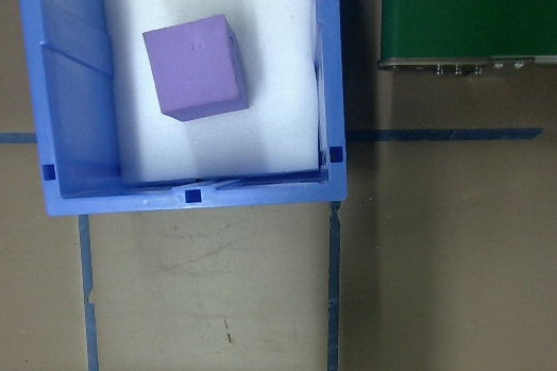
Give me the width of the purple cube, please. I need it in m.
Answer: The estimated width of the purple cube is 0.067 meters.
i need the depth for the purple cube
I need it in m.
Answer: The camera is separated from the purple cube by 0.364 meters.
